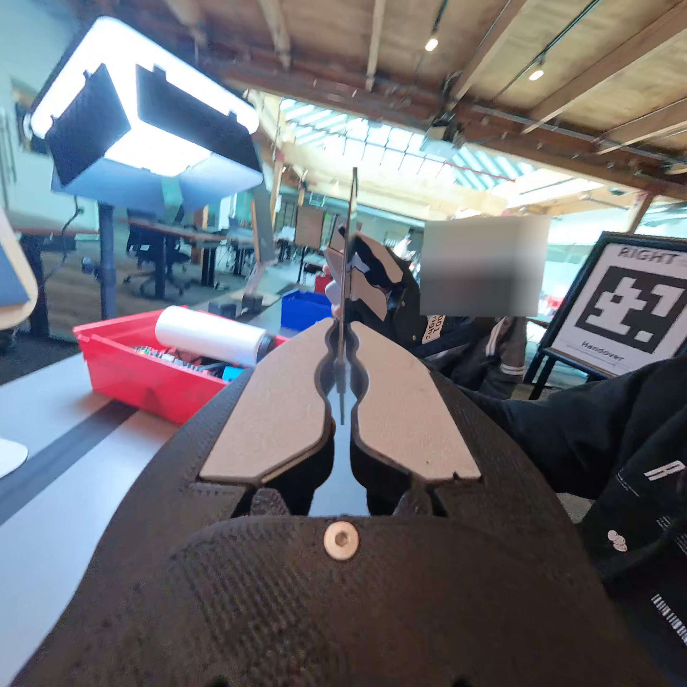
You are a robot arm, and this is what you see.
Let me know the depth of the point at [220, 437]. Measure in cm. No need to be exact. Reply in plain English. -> Measured from the camera, the point at [220, 437] is 7 cm away.
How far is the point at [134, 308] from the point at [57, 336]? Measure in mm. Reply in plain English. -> The straight-line distance between the point at [134, 308] and the point at [57, 336] is 918 mm.
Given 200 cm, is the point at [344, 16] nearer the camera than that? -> No
